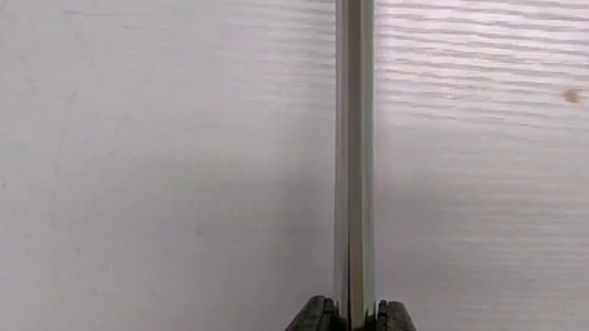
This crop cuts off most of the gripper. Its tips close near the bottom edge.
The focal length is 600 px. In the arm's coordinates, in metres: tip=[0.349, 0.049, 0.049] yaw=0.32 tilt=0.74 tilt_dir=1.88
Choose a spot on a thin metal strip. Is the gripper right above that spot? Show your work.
Thin metal strip: pixel (350, 104)
Where the gripper would land: (363, 283)
Error right in the image ~ -0.004 m
Error up in the image ~ 0.055 m
Image right, in the arm's axes = (cos(yaw), sin(yaw)) = (cos(0.32), sin(0.32)) = (0.949, 0.315)
Image up, in the arm's axes = (-sin(yaw), cos(yaw)) = (-0.315, 0.949)
Move = error right * image right + error up * image up = -0.004 * (0.949, 0.315) + 0.055 * (-0.315, 0.949) = (-0.021, 0.051) m
Goal = tip + move = (0.349, 0.049) + (-0.021, 0.051) = (0.328, 0.100) m
Distance to move = sqrt((-0.021)**2 + 0.051**2) = 0.055 m
Lined up (within 0.02 m)? 0.055 >= 0.02, so no
